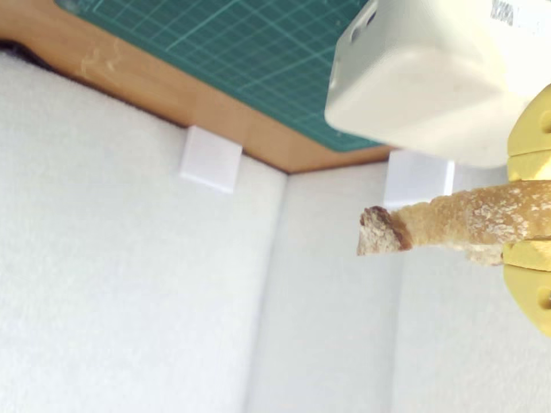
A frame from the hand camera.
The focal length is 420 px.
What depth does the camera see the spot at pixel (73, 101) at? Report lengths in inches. Roughly 18.0 in.
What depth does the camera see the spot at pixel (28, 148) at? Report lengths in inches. Roughly 16.9 in.
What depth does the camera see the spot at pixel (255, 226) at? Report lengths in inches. Roughly 23.9 in.
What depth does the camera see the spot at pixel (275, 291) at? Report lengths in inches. Roughly 23.5 in.
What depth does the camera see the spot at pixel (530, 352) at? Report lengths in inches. Roughly 13.6 in.
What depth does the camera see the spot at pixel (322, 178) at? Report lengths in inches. Roughly 23.4 in.
